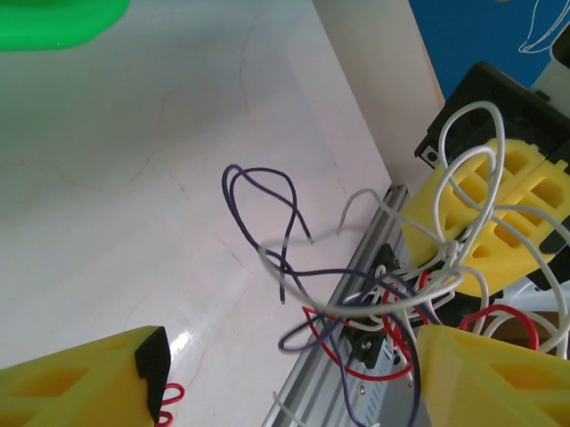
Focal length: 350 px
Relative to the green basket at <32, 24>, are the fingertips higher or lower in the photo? lower
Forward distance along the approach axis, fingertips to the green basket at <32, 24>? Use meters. 0.070 m
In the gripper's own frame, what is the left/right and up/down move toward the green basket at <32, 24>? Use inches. left 3.6 in; up 3.1 in
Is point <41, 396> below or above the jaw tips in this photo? below
